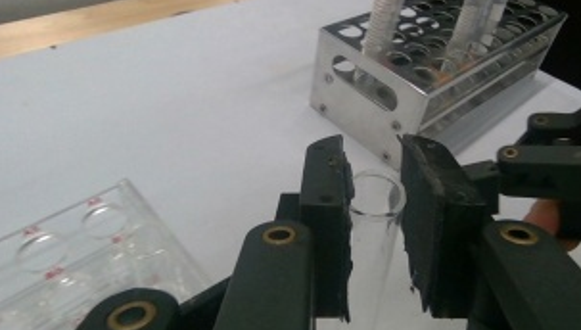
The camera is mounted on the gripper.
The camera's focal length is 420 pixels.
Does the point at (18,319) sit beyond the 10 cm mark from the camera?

yep

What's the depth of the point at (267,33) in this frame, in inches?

approximately 17.4 in

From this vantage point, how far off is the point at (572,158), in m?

approximately 0.140 m

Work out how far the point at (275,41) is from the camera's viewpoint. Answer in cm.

approximately 43.2 cm

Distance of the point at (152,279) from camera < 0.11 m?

nope

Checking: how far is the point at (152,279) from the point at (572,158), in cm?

approximately 16.2 cm

